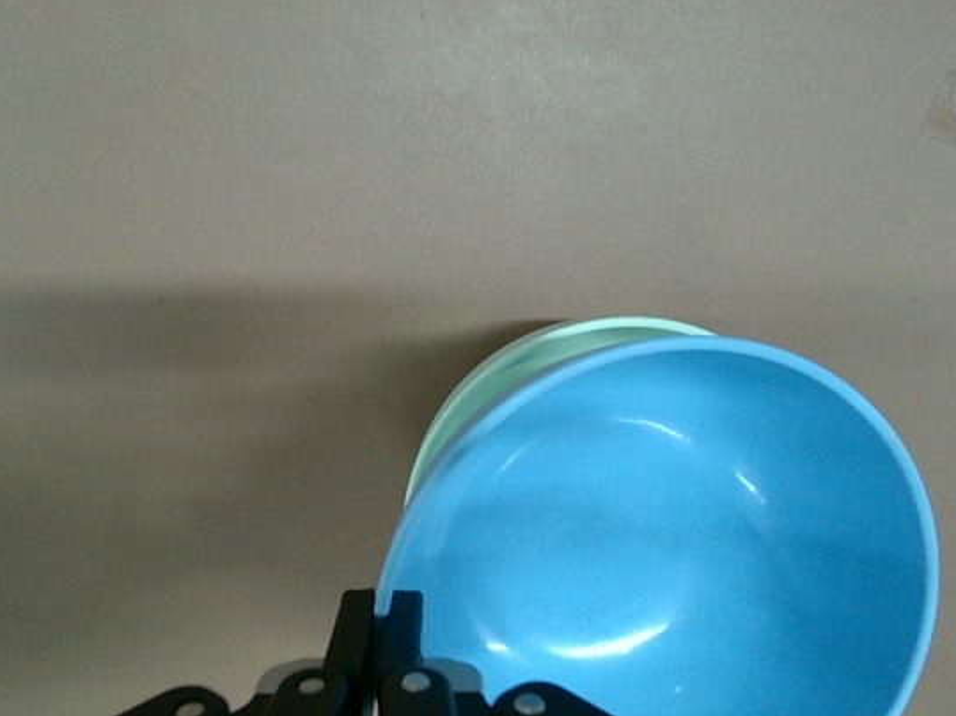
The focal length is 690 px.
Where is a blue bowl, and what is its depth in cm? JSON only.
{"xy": [681, 532], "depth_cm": 17.4}
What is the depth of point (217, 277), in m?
0.24
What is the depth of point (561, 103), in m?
0.24
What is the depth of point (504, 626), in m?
0.18
